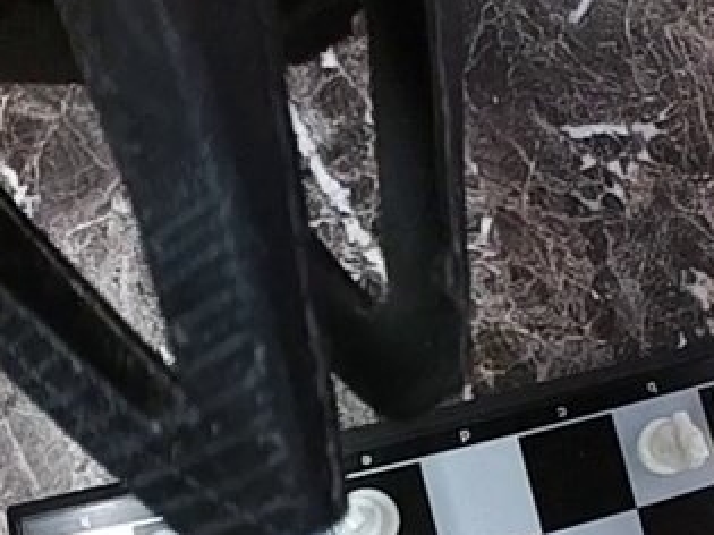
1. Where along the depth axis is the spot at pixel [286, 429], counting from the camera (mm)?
63 mm
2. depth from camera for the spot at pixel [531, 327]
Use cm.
26.3 cm
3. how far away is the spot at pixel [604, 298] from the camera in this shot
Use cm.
26.5 cm
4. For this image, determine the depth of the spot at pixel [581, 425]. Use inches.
9.2 in
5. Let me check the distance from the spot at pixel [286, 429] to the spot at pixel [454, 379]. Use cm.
4.9 cm
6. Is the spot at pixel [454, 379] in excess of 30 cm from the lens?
no
